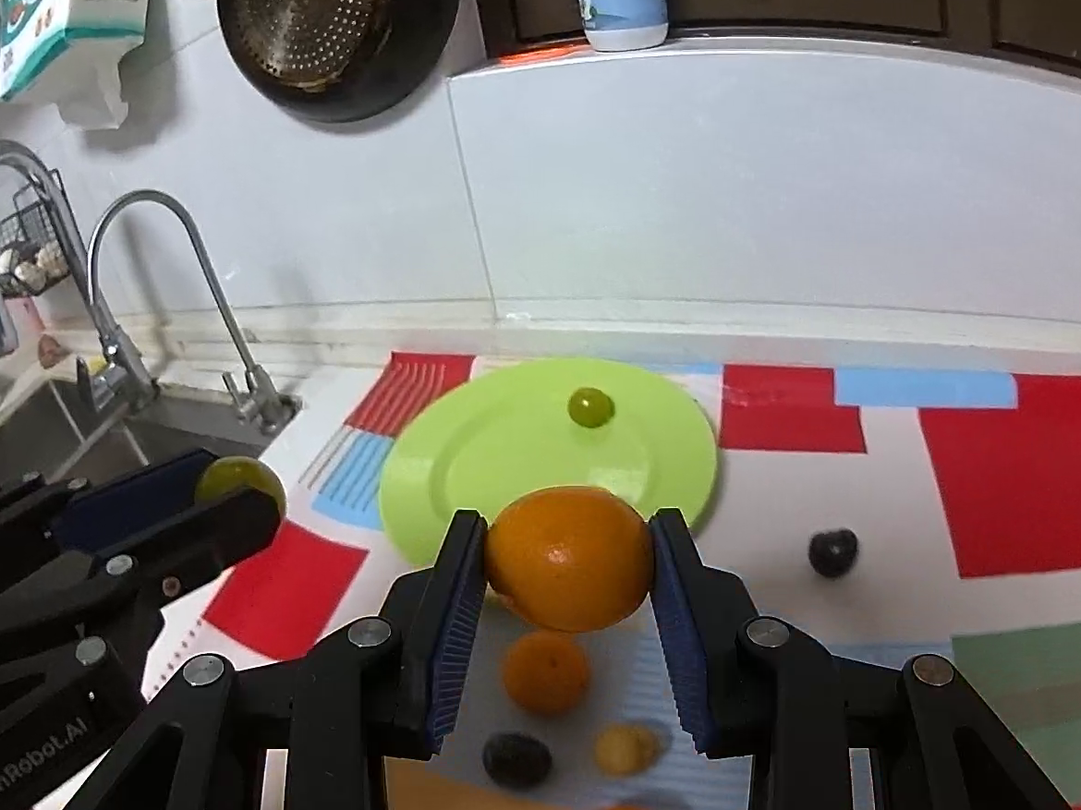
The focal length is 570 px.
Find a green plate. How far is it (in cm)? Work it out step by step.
Pixel: (485, 467)
Opposite edges: (381, 475), (714, 429)
Size in pixels = √((714 − 381)² + (475 − 429)²) = 336 px
Physical size ≈ 22.7 cm
Distance from the camera = focal length × physical size / size in pixels = 570 × 22.7 / 336 = 38.5 cm
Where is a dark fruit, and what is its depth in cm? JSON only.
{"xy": [517, 758], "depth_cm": 20.1}
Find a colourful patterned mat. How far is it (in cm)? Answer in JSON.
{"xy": [1021, 523], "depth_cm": 26.6}
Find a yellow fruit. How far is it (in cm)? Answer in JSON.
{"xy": [624, 749], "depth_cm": 20.0}
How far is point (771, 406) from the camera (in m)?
0.394
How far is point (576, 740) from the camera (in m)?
0.226
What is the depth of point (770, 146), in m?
0.341
